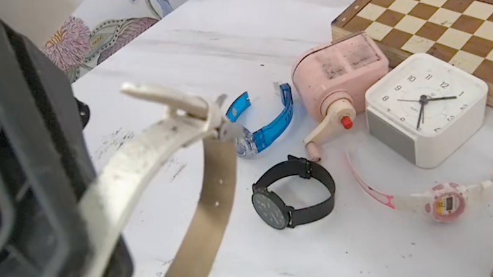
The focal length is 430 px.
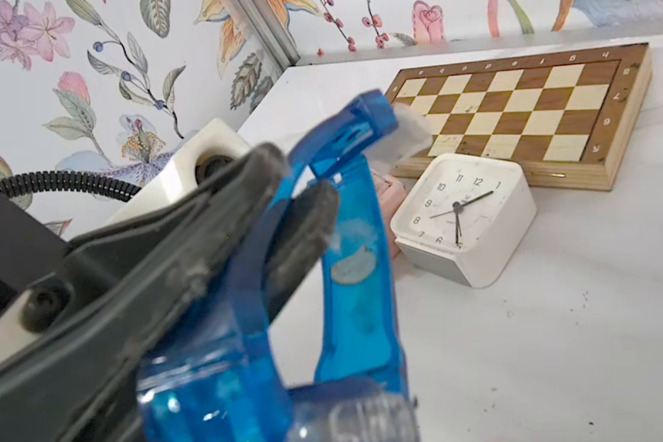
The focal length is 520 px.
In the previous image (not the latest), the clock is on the right.
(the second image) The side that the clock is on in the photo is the right.
